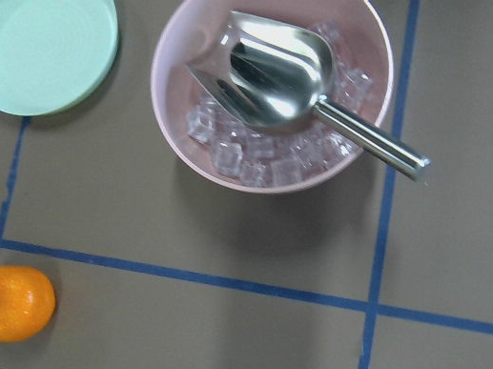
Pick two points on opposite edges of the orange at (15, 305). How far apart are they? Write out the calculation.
True size ~ 7.1 cm
Edges: (15, 266), (15, 340)
Size in pixels = 340 - 266 = 74 px
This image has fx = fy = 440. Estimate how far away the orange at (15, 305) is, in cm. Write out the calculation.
Distance from the camera = focal length * true size / size in pixels = 440 * 7.1 / 74 = 42.2 cm
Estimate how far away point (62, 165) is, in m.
0.48
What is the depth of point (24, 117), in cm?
49.6
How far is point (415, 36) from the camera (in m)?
0.45
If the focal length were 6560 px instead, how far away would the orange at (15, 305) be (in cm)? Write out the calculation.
Distance from the camera = focal length * true size / size in pixels = 6560 * 7.1 / 74 = 629.4 cm
